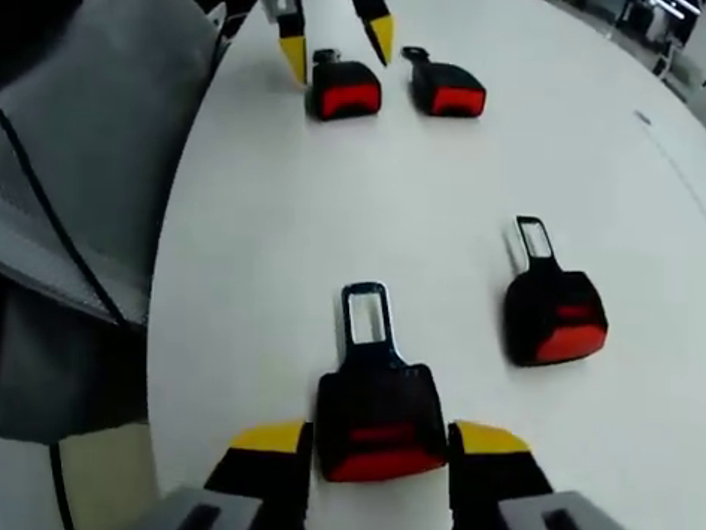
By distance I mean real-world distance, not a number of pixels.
### Give me the direct distance from the spot at (x=420, y=51) to the spot at (x=479, y=93). Roughly is fine.
Approximately 6 inches.

### Give me the direct distance from the spot at (x=211, y=163) to the spot at (x=615, y=402). Roughly is fine.
Approximately 13 inches.

### Give me the direct distance from the spot at (x=250, y=339) to the spot at (x=560, y=167). Roughly is fine.
Approximately 10 inches.

### Camera distance of the spot at (x=560, y=167)? Roughly is fine.
Around 8 inches.

